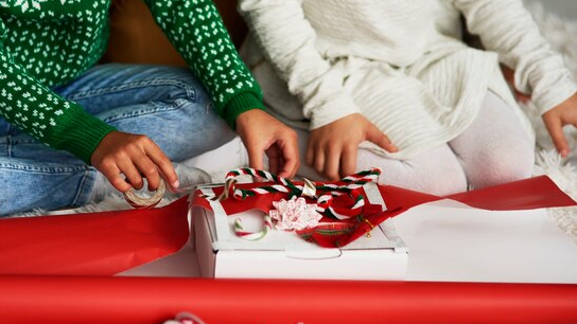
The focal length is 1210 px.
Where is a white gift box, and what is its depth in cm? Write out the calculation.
Location: (292, 251)
Opposite edges: (194, 243), (406, 262)
Size in the image = sqrt((406 - 194)^2 + (262 - 243)^2) = 213 px
Real size ≈ 24.0 cm
Distance = focal length * real size / size in the image = 1210 * 24.0 / 213 = 136.3 cm
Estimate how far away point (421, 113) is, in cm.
171.0
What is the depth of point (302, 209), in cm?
139.7
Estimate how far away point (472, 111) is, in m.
1.70
